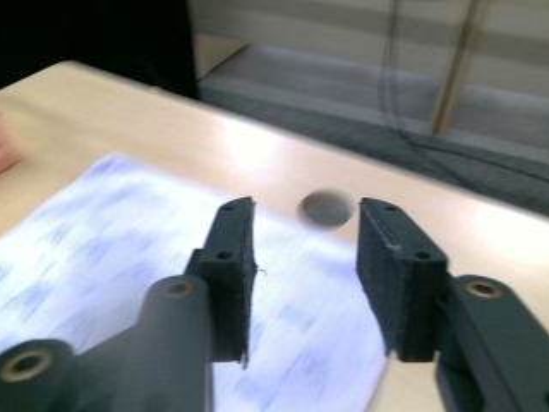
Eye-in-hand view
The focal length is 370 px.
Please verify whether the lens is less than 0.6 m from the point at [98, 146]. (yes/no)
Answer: yes
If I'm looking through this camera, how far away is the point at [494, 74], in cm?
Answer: roughly 121.4 cm
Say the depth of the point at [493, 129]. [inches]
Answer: roughly 56.9 in
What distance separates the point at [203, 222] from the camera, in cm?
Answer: roughly 35.3 cm
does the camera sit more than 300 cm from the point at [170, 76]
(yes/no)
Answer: no
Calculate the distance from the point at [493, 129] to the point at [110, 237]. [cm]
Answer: roughly 152.5 cm
